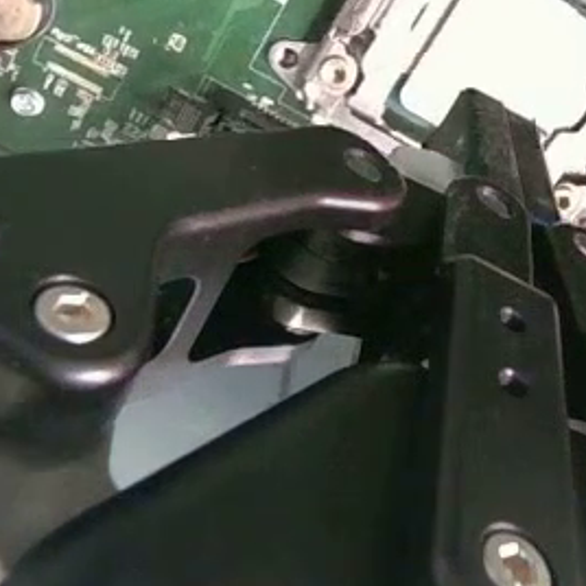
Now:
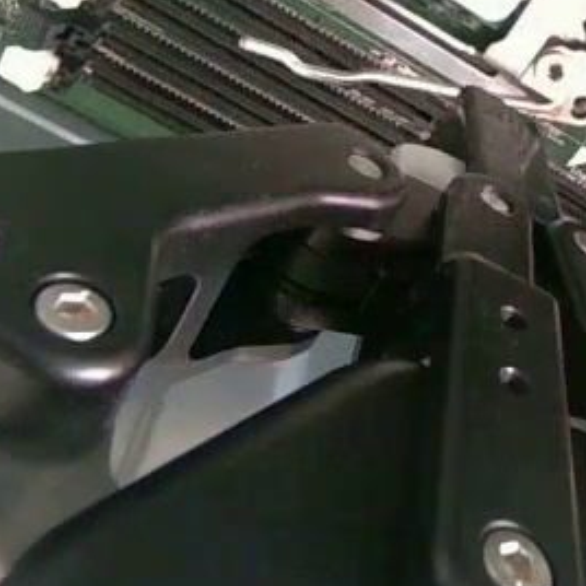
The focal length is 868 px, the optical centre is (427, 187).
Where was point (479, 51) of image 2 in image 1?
hidden
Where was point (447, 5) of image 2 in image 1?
hidden
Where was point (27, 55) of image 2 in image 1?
hidden
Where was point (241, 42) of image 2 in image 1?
hidden
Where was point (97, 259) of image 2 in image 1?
on the gripper
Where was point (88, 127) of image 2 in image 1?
hidden
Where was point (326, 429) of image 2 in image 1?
on the gripper
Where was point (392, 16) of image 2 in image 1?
hidden
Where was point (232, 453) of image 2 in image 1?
on the gripper
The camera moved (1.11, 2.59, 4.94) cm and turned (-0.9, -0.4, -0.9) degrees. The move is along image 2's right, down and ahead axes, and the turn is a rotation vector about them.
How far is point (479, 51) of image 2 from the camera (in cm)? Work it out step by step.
Match in image 1: hidden, so can't triangulate
Depth by eye ≈ 19.0 cm
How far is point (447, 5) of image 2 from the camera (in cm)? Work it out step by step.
Match in image 1: hidden, so can't triangulate
Depth by eye ≈ 18.6 cm
